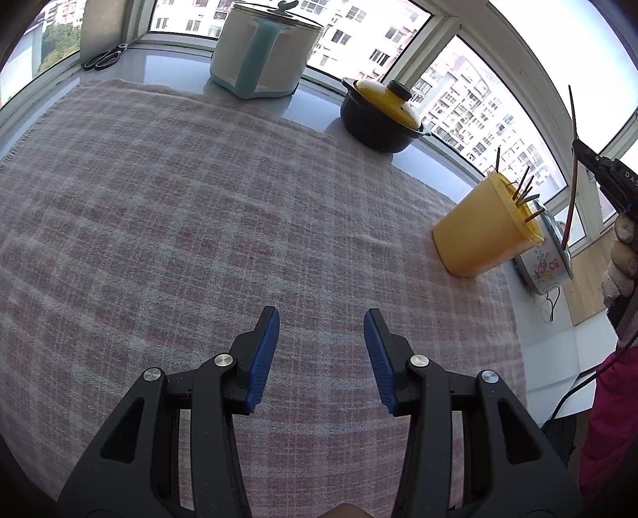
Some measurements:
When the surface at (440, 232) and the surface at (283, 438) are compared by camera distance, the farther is the surface at (440, 232).
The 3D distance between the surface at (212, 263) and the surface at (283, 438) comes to 150 millimetres.
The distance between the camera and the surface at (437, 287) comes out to 302 millimetres.
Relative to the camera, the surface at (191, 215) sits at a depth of 199 millimetres.
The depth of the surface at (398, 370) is 73 millimetres.
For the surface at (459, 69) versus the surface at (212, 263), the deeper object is the surface at (459, 69).
